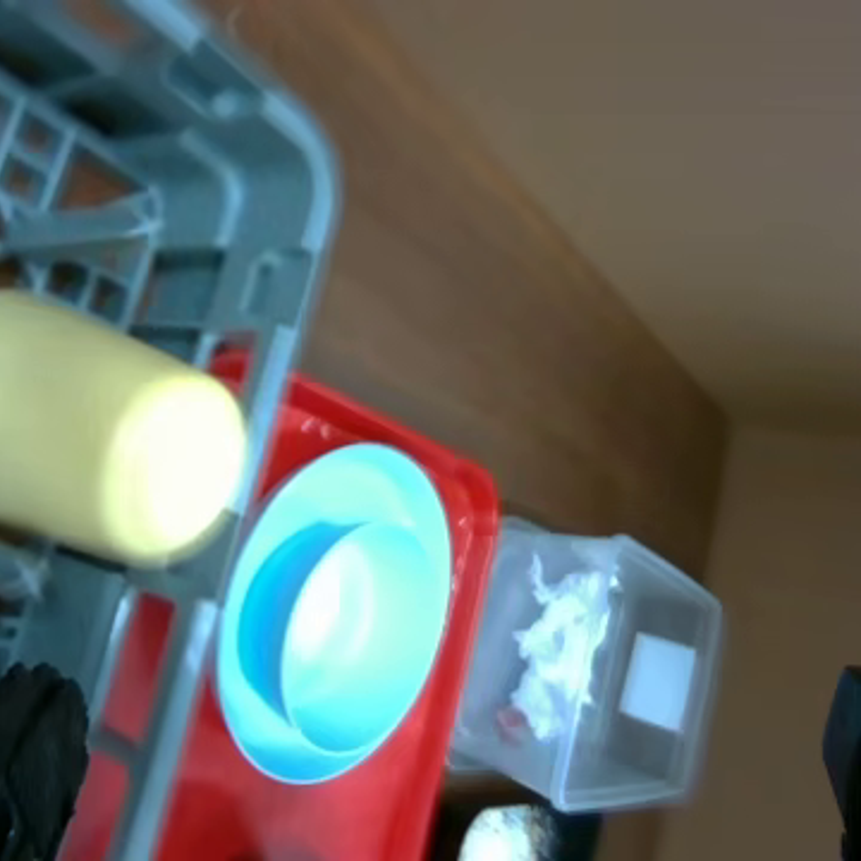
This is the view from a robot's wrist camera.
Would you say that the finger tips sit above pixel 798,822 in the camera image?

Yes.

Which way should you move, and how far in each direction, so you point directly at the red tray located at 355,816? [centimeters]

That's 6.2 cm left and 34.8 cm down.

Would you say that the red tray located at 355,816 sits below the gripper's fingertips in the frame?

Yes.

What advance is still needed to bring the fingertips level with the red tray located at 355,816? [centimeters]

Around 24.9 cm forward.

